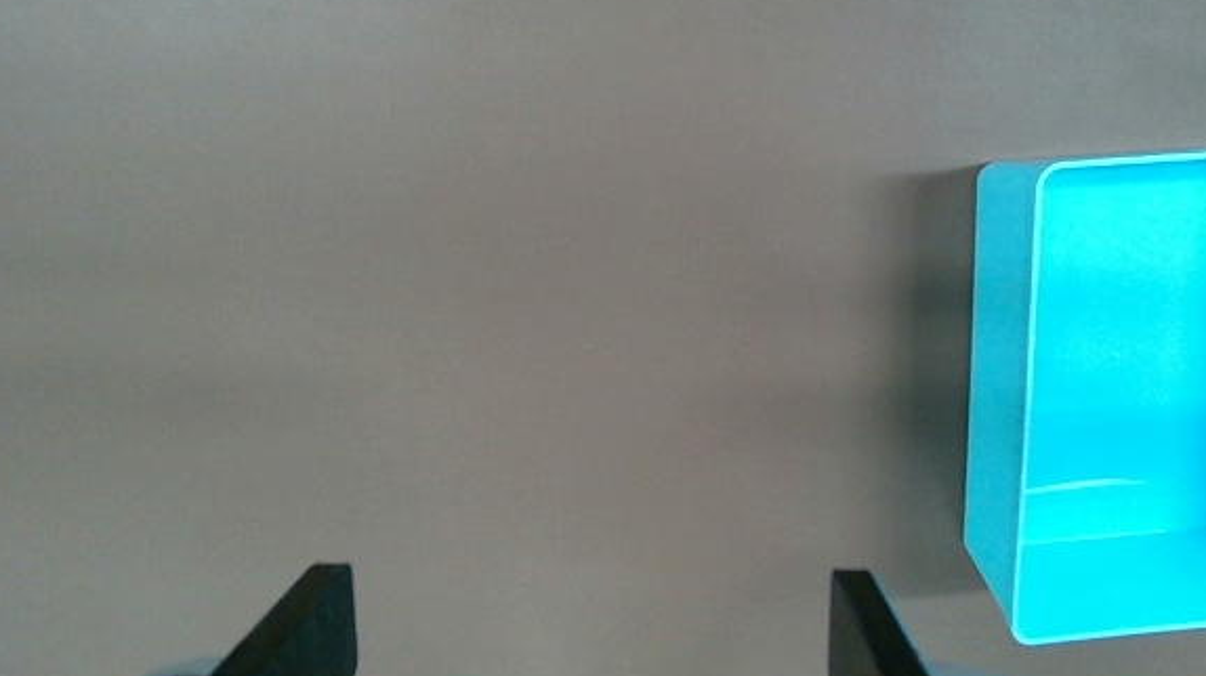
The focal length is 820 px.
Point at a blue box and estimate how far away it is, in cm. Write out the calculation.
Position in the image: (1146, 429)
Opposite edges: (1142, 156), (1142, 630)
Apparent span = 630 - 156 = 474 px
True span ≈ 32.3 cm
Distance = focal length * true span / apparent span = 820 * 32.3 / 474 = 55.9 cm
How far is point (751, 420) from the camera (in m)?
0.599
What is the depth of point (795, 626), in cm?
64.4
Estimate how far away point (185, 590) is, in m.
0.610
